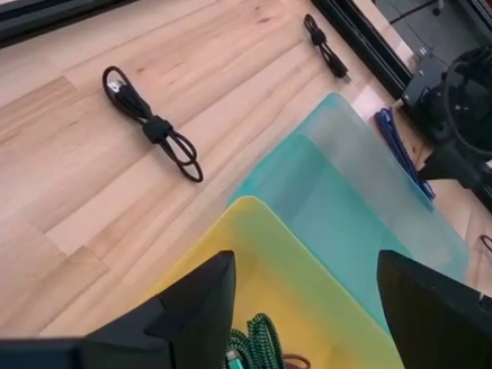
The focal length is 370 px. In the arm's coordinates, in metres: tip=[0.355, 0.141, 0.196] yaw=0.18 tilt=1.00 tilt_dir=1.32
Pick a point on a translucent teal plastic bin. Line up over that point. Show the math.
Translucent teal plastic bin: pixel (332, 181)
Going straight down, the gripper lands at: (136, 354)
Error right in the image ≈ 0.193 m
Error up in the image ≈ 0.210 m
Image right, in the arm's axes = (cos(yaw), sin(yaw)) = (cos(0.18), sin(0.18)) = (0.984, 0.179)
Image up, in the arm's axes = (-sin(yaw), cos(yaw)) = (-0.179, 0.984)
Move = error right × image right + error up × image up = 0.193 × (0.984, 0.179) + 0.210 × (-0.179, 0.984) = (0.152, 0.241) m
Goal = tip + move = (0.355, 0.141) + (0.152, 0.241) = (0.507, 0.382) m
Length of the move = √(0.152² + 0.241²) = 0.285 m
Lined up to begin with (within 0.02 m)? 0.285 ≥ 0.02, so no
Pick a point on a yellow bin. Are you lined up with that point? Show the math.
Yellow bin: pixel (287, 288)
Going straight down, the gripper lands at: (136, 354)
Error right in the image ≈ 0.117 m
Error up in the image ≈ 0.062 m
Image right, in the arm's axes = (cos(yaw), sin(yaw)) = (cos(0.18), sin(0.18)) = (0.984, 0.179)
Image up, in the arm's axes = (-sin(yaw), cos(yaw)) = (-0.179, 0.984)
Move = error right × image right + error up × image up = 0.117 × (0.984, 0.179) + 0.062 × (-0.179, 0.984) = (0.104, 0.082) m
Goal = tip + move = (0.355, 0.141) + (0.104, 0.082) = (0.459, 0.223) m
Length of the move = √(0.104² + 0.082²) = 0.132 m
Lined up (within 0.02 m)? 0.132 ≥ 0.02, so no
